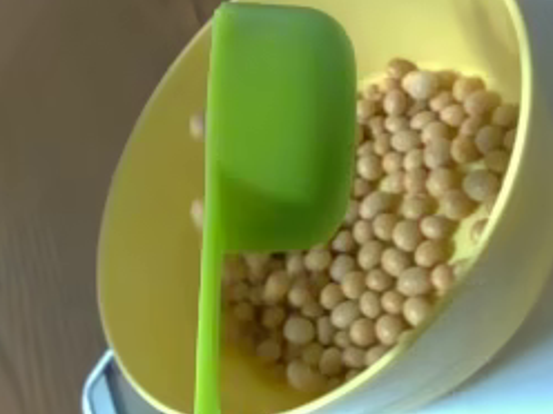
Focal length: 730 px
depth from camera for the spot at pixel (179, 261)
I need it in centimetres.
About 20.5 cm from the camera.

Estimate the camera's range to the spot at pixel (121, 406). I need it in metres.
Estimated at 0.264 m.

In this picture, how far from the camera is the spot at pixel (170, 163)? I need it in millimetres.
That's 210 mm.

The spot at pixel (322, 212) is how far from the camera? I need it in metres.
That's 0.118 m.

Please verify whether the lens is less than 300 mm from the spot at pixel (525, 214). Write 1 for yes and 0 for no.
1

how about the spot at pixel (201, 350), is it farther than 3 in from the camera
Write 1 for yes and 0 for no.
1

